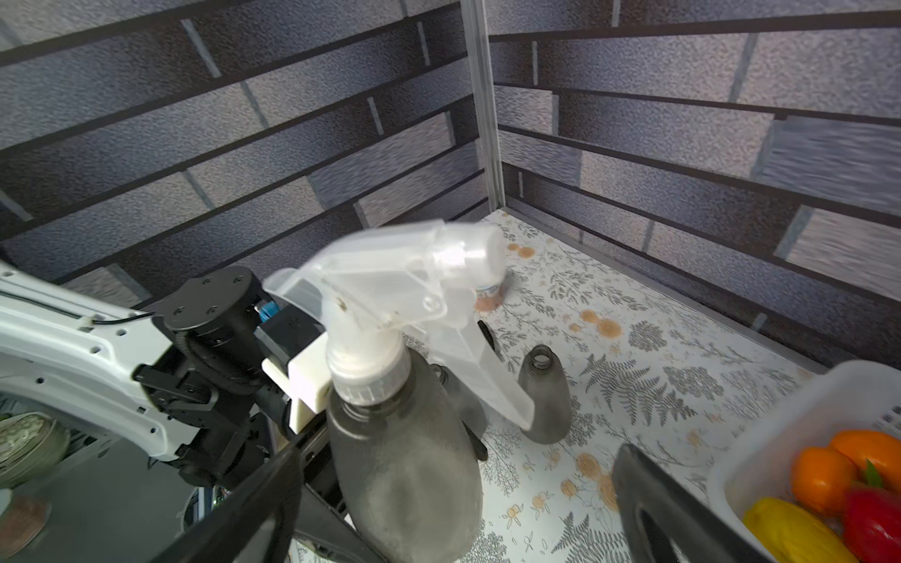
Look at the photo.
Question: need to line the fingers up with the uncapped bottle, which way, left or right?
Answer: My answer: right.

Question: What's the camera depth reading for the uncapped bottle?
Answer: I'd say 16 inches.

